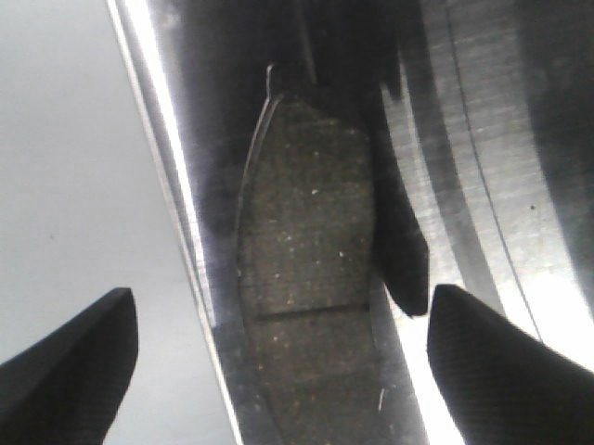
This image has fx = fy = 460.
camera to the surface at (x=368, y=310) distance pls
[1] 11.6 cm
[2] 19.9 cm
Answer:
1
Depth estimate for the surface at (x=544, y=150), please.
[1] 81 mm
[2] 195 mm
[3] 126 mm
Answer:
3
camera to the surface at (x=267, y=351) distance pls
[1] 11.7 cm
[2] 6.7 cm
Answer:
1
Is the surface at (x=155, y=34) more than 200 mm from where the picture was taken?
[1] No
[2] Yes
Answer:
1
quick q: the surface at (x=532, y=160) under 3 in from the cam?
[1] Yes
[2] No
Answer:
2
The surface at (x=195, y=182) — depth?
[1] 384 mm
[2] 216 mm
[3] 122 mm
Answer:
3
